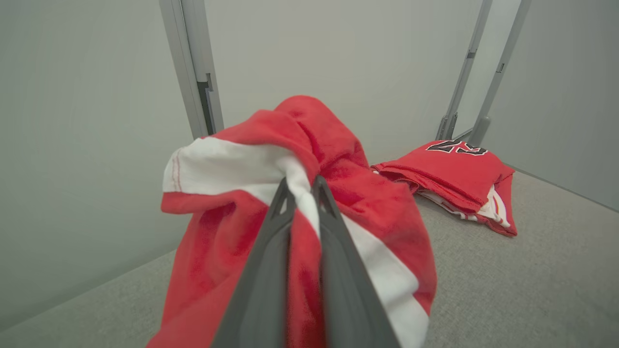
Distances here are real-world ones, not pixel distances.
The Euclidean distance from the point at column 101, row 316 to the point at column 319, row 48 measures 579 millimeters.
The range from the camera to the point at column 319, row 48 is 547 millimeters.
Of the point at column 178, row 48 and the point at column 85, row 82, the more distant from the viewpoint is the point at column 178, row 48.
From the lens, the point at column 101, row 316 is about 209 millimeters away.
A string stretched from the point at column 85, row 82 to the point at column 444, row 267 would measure 536 millimeters.
